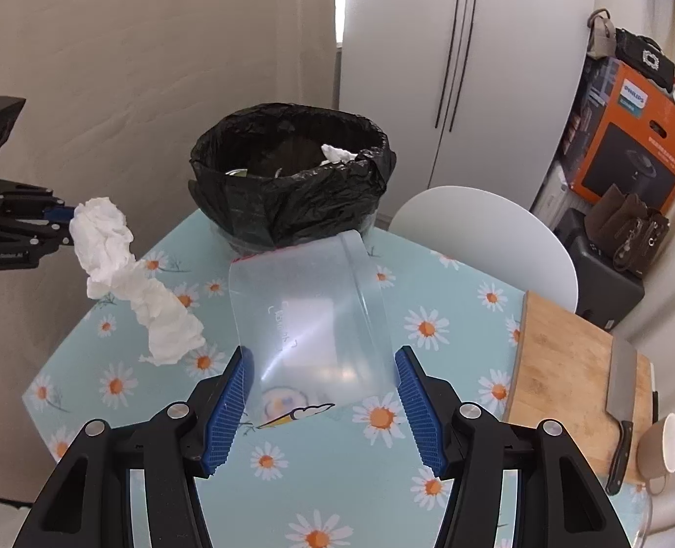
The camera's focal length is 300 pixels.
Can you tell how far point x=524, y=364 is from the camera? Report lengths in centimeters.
33.3 cm

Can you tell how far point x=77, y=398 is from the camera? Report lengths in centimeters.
26.5 cm

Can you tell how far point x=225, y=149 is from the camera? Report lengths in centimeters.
38.4 cm

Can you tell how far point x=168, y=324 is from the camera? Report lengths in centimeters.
18.1 cm

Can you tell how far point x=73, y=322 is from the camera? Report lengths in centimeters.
48.7 cm

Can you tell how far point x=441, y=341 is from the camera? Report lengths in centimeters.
37.1 cm

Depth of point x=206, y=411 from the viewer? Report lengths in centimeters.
7.5 cm

